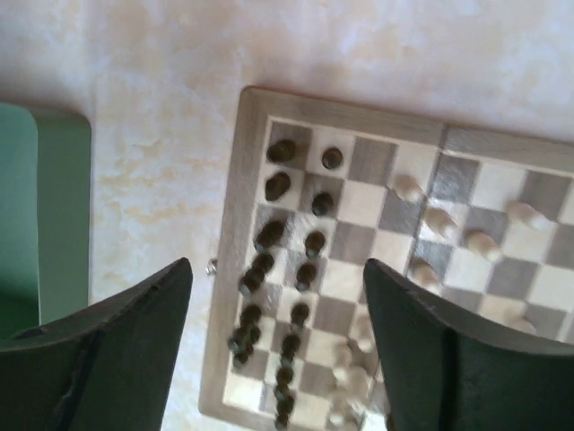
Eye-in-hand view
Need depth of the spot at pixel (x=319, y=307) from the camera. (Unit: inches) Roughly 10.9 in.
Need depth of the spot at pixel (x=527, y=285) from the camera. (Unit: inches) Roughly 9.8 in.
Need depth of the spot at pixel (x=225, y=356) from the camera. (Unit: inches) Roughly 11.9 in.
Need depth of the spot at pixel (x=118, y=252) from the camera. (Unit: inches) Roughly 12.7 in.
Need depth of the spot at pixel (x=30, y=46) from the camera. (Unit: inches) Roughly 11.5 in.
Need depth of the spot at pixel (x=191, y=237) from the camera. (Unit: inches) Roughly 12.1 in.
